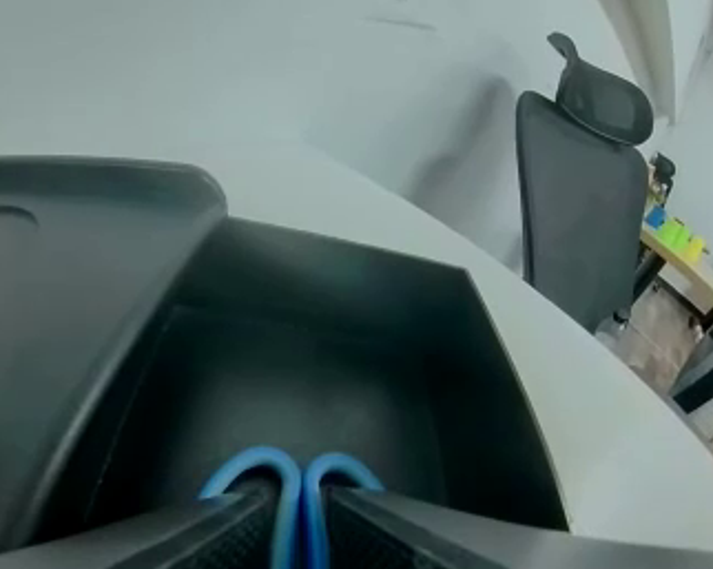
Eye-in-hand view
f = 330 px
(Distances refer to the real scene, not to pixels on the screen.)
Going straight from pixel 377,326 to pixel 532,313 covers 161mm.
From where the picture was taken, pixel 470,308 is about 142mm away.
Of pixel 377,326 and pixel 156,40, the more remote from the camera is pixel 156,40.
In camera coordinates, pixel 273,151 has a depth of 419mm.
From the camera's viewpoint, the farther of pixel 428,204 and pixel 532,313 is pixel 428,204.
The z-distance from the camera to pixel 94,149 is 283mm.
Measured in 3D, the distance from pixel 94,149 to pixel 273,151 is 217mm.
